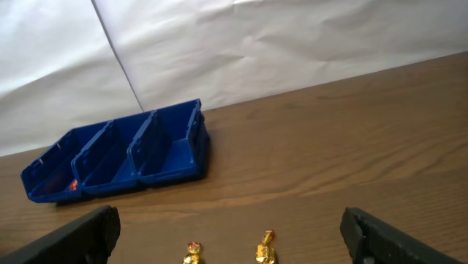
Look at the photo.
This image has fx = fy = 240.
The blue tray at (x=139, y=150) sits on which side of the fingers, left or right?
=> Left for the blue tray.
Along the gripper's pointing direction, would the blue tray lie beyond a 50 cm advance? (yes/no)
=> no
